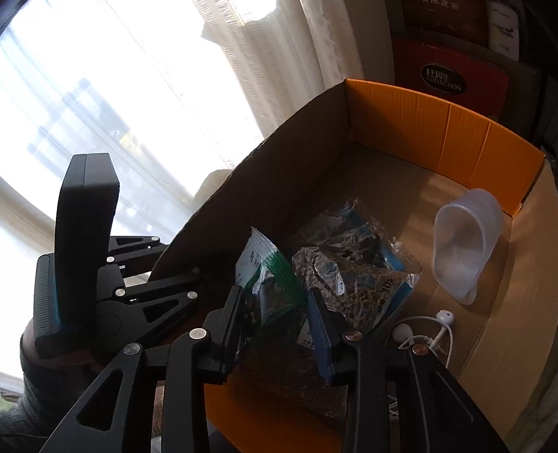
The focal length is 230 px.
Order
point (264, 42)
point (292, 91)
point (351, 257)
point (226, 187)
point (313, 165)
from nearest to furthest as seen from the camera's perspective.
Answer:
point (226, 187) → point (351, 257) → point (313, 165) → point (264, 42) → point (292, 91)

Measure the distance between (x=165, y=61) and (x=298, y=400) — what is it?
452mm

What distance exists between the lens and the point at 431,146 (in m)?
0.189

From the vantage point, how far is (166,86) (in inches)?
11.12

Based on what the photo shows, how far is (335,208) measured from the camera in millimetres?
226

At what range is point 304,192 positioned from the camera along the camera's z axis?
9.24 inches

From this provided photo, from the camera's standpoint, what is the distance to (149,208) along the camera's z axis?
44.2 centimetres

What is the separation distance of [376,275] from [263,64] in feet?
1.119

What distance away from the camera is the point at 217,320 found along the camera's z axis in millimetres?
84

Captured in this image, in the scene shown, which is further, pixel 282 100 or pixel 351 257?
pixel 282 100

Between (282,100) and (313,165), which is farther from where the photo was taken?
(282,100)

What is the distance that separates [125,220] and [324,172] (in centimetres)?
42.3

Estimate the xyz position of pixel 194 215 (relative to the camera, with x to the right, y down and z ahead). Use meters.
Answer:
(-0.063, -0.008, 0.160)

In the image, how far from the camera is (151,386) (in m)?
0.053

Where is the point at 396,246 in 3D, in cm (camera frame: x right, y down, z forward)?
(10.6, 1.8, 18.5)

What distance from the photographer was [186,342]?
0.219ft

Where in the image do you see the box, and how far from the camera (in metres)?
(445,126), 0.158 metres

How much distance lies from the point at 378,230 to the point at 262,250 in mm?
129
